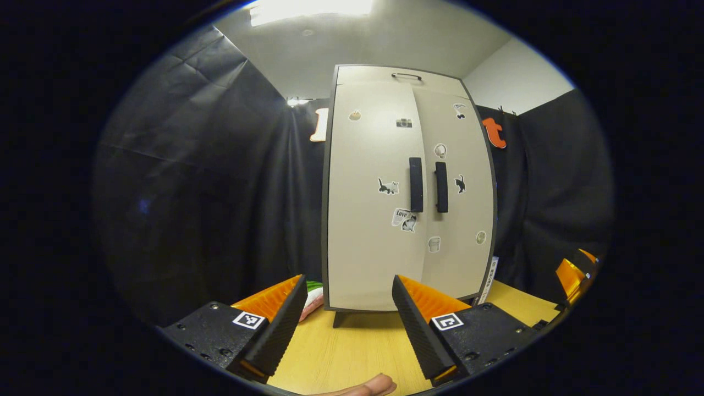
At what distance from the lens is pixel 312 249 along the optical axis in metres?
0.970

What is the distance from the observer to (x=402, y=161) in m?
0.385

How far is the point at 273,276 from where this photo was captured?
0.784 m

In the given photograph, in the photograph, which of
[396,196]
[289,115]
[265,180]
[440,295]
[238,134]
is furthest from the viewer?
[289,115]

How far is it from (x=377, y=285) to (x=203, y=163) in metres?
0.647

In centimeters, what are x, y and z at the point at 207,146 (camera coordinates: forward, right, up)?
(40.5, -47.5, 20.1)

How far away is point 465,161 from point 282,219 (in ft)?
3.034

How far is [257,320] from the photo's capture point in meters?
0.059

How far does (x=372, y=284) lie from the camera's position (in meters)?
0.363

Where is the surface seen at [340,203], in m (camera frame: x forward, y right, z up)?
(0.397, -0.024, -0.007)

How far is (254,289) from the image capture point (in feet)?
2.109

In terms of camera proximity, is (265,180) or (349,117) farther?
(265,180)

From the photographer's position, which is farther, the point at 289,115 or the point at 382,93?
the point at 289,115

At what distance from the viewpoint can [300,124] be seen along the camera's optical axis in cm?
105.4

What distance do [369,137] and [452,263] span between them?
429 mm

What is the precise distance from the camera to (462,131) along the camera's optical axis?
420 mm

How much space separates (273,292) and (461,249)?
45.5cm

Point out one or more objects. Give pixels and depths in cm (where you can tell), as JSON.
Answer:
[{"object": "pale shoe cabinet", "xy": [407, 192], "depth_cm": 37.6}, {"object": "wooden table", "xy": [357, 352]}]
